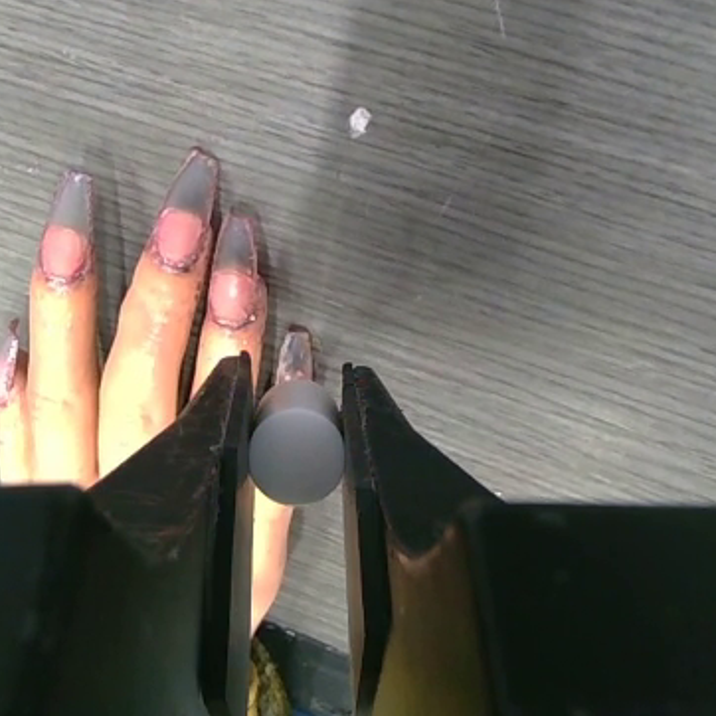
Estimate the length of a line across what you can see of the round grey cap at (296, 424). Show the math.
Real span ≈ 2.0 cm
Opposite edges: (296, 380), (296, 503)
Apparent span = 503 − 380 = 123 px
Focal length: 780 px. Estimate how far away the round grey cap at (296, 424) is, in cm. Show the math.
Depth = focal length × real span ÷ apparent span = 780 × 2.0 ÷ 123 = 12.7 cm
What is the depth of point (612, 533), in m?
0.033
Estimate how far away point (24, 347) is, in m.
0.202
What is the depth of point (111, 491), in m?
0.084
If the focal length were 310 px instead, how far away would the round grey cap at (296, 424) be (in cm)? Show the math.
Depth = focal length × real span ÷ apparent span = 310 × 2.0 ÷ 123 = 5.0 cm
